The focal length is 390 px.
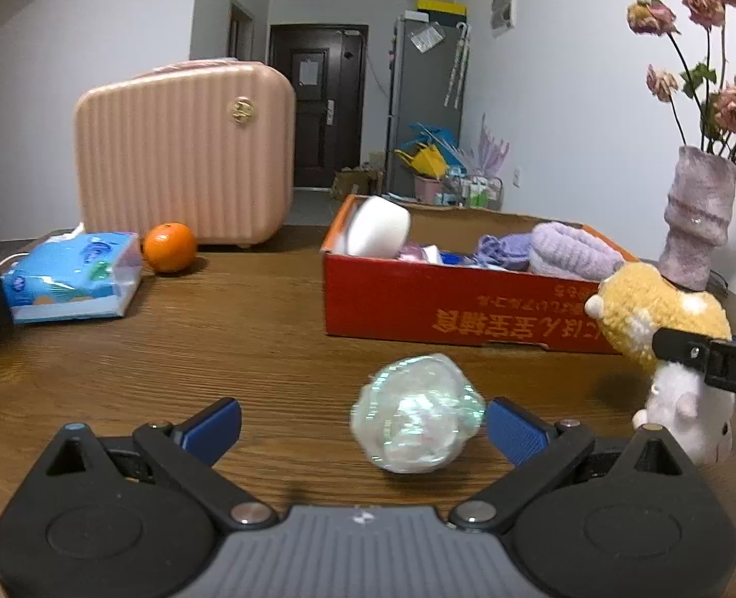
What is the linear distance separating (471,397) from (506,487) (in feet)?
0.331

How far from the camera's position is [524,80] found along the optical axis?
161.6cm

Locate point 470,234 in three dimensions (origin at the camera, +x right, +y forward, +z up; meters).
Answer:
(0.136, 0.498, 0.087)

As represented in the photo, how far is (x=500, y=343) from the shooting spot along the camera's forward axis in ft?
1.040

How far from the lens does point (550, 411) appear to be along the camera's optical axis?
9.46 inches

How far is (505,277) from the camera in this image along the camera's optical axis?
0.913ft

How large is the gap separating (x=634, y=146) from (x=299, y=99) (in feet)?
13.837

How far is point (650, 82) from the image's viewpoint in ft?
1.495

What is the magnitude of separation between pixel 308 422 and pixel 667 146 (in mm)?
1112

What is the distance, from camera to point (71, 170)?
7.530 feet

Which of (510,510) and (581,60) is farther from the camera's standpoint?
(581,60)

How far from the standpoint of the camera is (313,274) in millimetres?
427

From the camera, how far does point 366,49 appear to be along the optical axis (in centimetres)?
394.8

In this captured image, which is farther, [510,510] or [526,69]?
[526,69]

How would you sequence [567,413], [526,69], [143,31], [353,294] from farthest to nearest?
[143,31] > [526,69] > [353,294] > [567,413]

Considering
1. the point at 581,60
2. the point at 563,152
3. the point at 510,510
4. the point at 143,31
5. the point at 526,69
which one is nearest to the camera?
the point at 510,510

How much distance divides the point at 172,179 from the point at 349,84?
14.754 feet

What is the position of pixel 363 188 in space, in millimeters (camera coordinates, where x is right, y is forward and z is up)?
(-54, 4193, 1241)

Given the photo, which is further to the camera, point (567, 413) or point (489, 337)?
point (489, 337)

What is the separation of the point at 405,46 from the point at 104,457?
10.346ft

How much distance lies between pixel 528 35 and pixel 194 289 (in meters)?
2.004

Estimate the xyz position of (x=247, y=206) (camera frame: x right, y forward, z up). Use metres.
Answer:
(-0.147, 0.447, 0.113)

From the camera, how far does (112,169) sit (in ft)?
1.327
